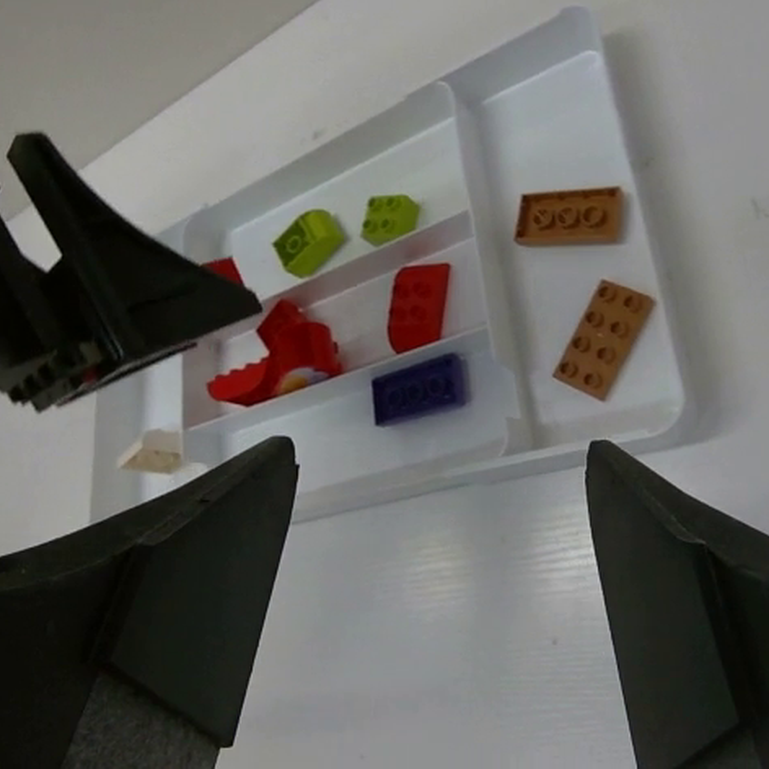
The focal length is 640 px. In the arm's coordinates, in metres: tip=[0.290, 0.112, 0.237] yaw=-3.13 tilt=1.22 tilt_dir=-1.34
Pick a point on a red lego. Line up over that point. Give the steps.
Red lego: pixel (421, 287)
Where the gripper would land: (673, 512)
Error right in the picture ≈ -0.141 m
Error up in the picture ≈ 0.147 m
Picture right, in the arm's axes = (cos(yaw), sin(yaw)) = (cos(-3.13), sin(-3.13)) = (-1.000, -0.012)
Picture up, in the arm's axes = (-sin(yaw), cos(yaw)) = (0.012, -1.000)
Move = error right · picture right + error up · picture up = -0.141 · (-1.000, -0.012) + 0.147 · (0.012, -1.000) = (0.143, -0.145) m
New position = tip + move = (0.290, 0.112) + (0.143, -0.145) = (0.433, -0.033) m
Length of the move = √(0.143² + (-0.145)²) = 0.204 m
Lined up to begin with (within 0.02 m)? 0.204 ≥ 0.02, so no
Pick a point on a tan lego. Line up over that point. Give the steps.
Tan lego: pixel (613, 321)
Where the gripper would land: (673, 512)
Error right in the picture ≈ -0.020 m
Error up in the picture ≈ 0.103 m
Picture right, in the arm's axes = (cos(yaw), sin(yaw)) = (cos(-3.13), sin(-3.13)) = (-1.000, -0.012)
Picture up, in the arm's axes = (-sin(yaw), cos(yaw)) = (0.012, -1.000)
Move = error right · picture right + error up · picture up = -0.020 · (-1.000, -0.012) + 0.103 · (0.012, -1.000) = (0.021, -0.103) m
New position = tip + move = (0.290, 0.112) + (0.021, -0.103) = (0.311, 0.009) m
Length of the move = √(0.021² + (-0.103)²) = 0.105 m
Lined up to begin with (within 0.02 m)? 0.105 ≥ 0.02, so no
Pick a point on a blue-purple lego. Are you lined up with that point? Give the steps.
Blue-purple lego: pixel (427, 386)
Where the gripper would land: (673, 512)
Error right in the picture ≈ -0.139 m
Error up in the picture ≈ 0.081 m
Picture right, in the arm's axes = (cos(yaw), sin(yaw)) = (cos(-3.13), sin(-3.13)) = (-1.000, -0.012)
Picture up, in the arm's axes = (-sin(yaw), cos(yaw)) = (0.012, -1.000)
Move = error right · picture right + error up · picture up = -0.139 · (-1.000, -0.012) + 0.081 · (0.012, -1.000) = (0.140, -0.079) m
New position = tip + move = (0.290, 0.112) + (0.140, -0.079) = (0.430, 0.033) m
Length of the move = √(0.140² + (-0.079)²) = 0.161 m
Lined up (within 0.02 m)? 0.161 ≥ 0.02, so no
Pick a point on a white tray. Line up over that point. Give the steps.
White tray: pixel (522, 121)
Where the gripper would land: (673, 512)
Error right in the picture ≈ -0.074 m
Error up in the picture ≈ 0.259 m
Picture right, in the arm's axes = (cos(yaw), sin(yaw)) = (cos(-3.13), sin(-3.13)) = (-1.000, -0.012)
Picture up, in the arm's axes = (-sin(yaw), cos(yaw)) = (0.012, -1.000)
Move = error right · picture right + error up · picture up = -0.074 · (-1.000, -0.012) + 0.259 · (0.012, -1.000) = (0.077, -0.258) m
New position = tip + move = (0.290, 0.112) + (0.077, -0.258) = (0.367, -0.146) m
Length of the move = √(0.077² + (-0.258)²) = 0.269 m
Lined up to begin with (within 0.02 m)? 0.269 ≥ 0.02, so no
